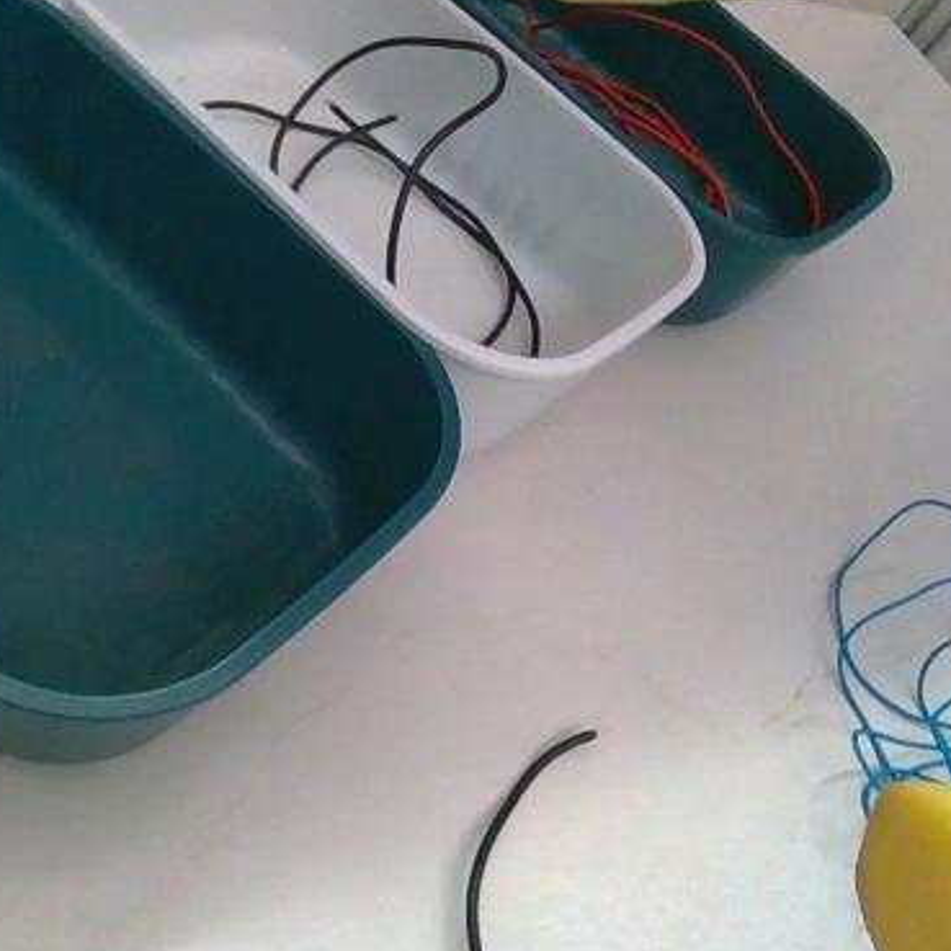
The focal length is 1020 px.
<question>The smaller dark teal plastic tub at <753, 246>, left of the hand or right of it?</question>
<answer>Right.</answer>
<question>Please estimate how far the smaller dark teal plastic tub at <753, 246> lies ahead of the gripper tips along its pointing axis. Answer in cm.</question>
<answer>32.3 centimetres.</answer>
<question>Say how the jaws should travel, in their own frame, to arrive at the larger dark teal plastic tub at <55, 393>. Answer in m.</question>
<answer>0.090 metres left, 0.046 metres down, 0.225 metres forward.</answer>
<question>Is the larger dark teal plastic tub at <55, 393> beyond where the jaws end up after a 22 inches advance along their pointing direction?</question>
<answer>No.</answer>
